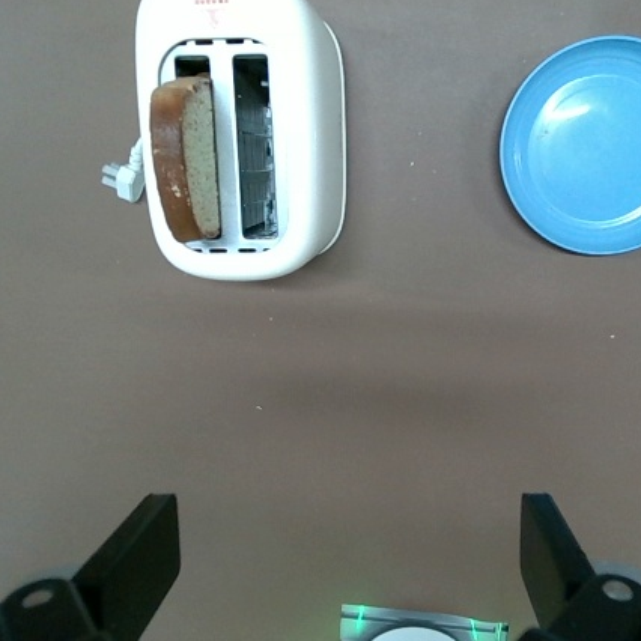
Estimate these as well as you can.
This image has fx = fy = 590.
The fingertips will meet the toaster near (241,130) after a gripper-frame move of 10 centimeters left, 15 centimeters up and 28 centimeters forward.
